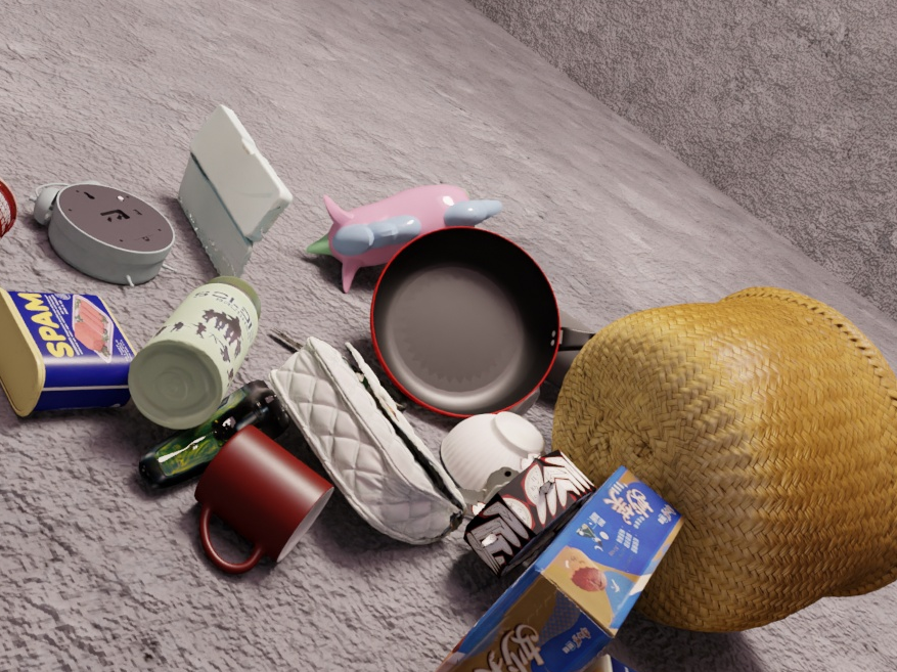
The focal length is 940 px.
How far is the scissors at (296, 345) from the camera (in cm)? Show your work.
Edge pixels: (268, 330), (411, 405)
True span across the line of sight: about 16.7 cm
Apparent span = sqrt((411 - 268)^2 + (405 - 330)^2) = 161 px
Depth = focal length * true span / apparent span = 940 * 16.7 / 161 = 97.5 cm
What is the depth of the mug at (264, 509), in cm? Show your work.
Edge pixels: (291, 454), (211, 562)
True span across the line of sight: about 10.4 cm
Apparent span = sqrt((291 - 211)^2 + (562 - 454)^2) = 134 px
Depth = focal length * true span / apparent span = 940 * 10.4 / 134 = 73.0 cm
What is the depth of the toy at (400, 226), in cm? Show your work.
Edge pixels: (341, 287), (501, 203)
True span across the line of sight: about 22.6 cm
Apparent span = sqrt((501 - 341)^2 + (287 - 203)^2) = 181 px
Depth = focal length * true span / apparent span = 940 * 22.6 / 181 = 117.4 cm
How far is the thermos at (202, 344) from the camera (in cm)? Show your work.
Edge pixels: (256, 292), (145, 417)
True span across the line of sight: about 14.8 cm
Apparent span = sqrt((256 - 145)^2 + (417 - 292)^2) = 167 px
Depth = focal length * true span / apparent span = 940 * 14.8 / 167 = 83.3 cm
